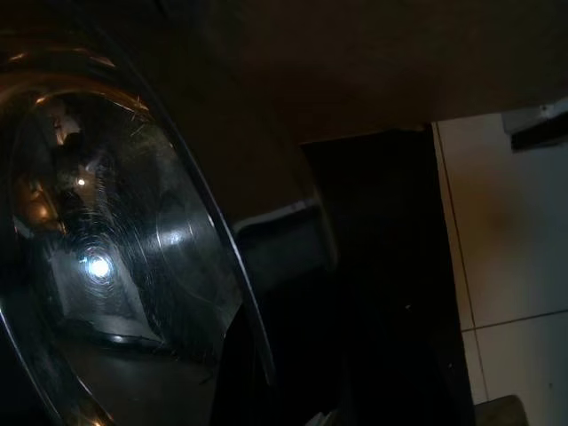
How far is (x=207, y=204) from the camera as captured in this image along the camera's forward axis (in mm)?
63

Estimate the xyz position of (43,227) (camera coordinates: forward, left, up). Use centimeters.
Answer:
(16.7, 11.2, -1.0)

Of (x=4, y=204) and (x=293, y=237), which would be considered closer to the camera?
(x=293, y=237)

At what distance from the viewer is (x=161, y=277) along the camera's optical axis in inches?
6.11

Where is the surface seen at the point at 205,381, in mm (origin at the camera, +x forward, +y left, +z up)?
(153, 34, -75)

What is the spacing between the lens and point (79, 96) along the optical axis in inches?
5.26

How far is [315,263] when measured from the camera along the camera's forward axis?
0.079 metres

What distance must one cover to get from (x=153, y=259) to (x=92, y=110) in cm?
6.4

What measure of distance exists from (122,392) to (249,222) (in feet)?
0.501

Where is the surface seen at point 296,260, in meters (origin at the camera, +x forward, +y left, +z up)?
(0.076, -0.003, -0.011)

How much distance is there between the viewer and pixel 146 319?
0.165 meters

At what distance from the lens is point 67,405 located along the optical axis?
0.171 metres

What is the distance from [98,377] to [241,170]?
162mm

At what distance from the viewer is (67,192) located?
0.160 m

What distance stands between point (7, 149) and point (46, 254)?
0.051m

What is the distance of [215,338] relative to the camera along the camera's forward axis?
14.6 cm

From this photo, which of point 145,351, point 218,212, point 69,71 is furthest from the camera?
point 145,351

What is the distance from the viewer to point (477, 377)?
24.64 inches

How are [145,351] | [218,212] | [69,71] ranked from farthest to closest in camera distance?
1. [145,351]
2. [69,71]
3. [218,212]

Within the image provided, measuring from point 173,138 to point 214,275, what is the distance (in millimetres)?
85

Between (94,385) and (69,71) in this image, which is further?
(94,385)

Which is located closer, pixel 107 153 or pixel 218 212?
pixel 218 212

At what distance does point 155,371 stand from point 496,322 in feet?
2.194
